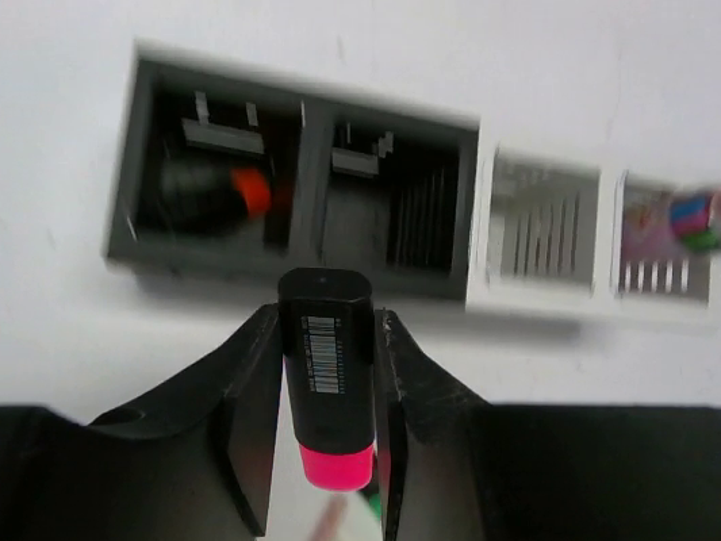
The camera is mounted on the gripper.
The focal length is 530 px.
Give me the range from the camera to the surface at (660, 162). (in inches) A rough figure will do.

The surface at (660, 162) lies at roughly 20 in from the camera.

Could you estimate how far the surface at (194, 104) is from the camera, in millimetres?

The camera sees the surface at (194, 104) at a depth of 271 mm.

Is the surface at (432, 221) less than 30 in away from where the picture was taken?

Yes

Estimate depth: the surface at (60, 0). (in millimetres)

The surface at (60, 0) appears at a camera distance of 363 mm.

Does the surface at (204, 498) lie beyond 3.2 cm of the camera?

Yes

